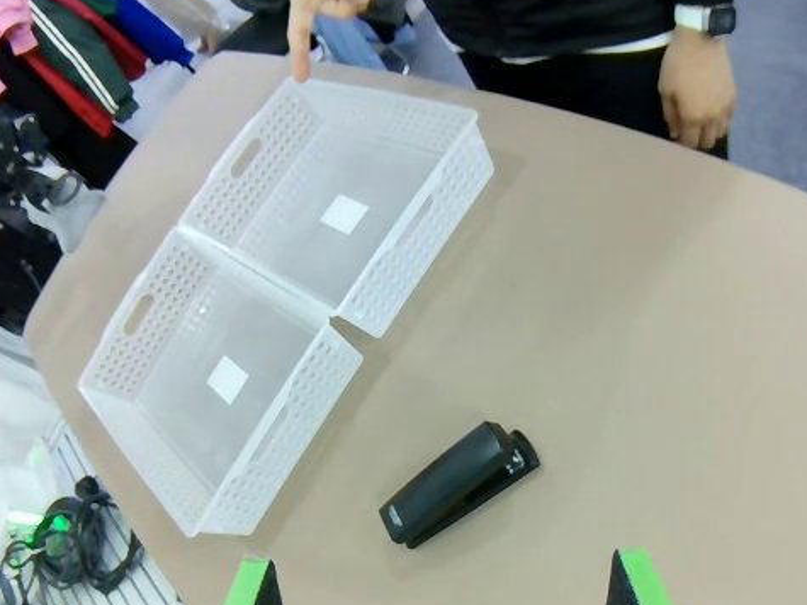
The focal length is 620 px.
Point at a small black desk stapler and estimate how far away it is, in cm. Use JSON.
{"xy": [490, 457], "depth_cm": 41.6}
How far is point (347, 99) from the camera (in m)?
0.597
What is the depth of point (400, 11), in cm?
190.2
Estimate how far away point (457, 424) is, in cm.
48.3
